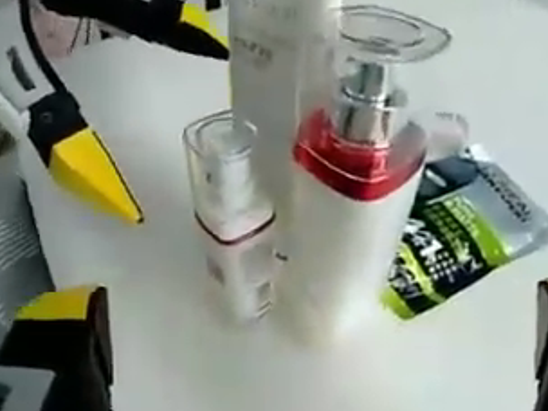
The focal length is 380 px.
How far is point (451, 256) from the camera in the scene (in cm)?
23.0

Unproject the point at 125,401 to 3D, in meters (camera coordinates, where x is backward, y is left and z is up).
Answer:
(-0.172, 0.080, -0.107)

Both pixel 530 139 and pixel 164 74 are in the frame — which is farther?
pixel 164 74

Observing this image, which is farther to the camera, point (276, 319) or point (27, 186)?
point (27, 186)

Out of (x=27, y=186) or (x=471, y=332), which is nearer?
(x=471, y=332)

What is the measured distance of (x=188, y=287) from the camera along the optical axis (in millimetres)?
225

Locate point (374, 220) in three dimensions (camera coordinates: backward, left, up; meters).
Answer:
(-0.122, -0.032, -0.006)

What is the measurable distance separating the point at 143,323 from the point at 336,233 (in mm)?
139

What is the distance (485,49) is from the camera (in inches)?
18.92

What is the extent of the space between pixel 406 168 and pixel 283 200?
5.5 centimetres

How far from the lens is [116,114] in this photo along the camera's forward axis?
354 mm

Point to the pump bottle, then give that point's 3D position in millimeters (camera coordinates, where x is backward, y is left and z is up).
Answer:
(356,182), at (-112, -25, 7)

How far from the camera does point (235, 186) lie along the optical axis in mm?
134

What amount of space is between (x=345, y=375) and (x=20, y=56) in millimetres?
220

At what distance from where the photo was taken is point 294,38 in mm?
118

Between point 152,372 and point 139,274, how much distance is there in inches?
2.61

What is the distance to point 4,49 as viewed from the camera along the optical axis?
132mm

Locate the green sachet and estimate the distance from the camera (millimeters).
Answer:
[464, 228], 243 millimeters

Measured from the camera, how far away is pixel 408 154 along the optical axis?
0.374ft

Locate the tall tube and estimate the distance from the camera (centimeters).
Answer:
[285, 11], 11.5 centimeters
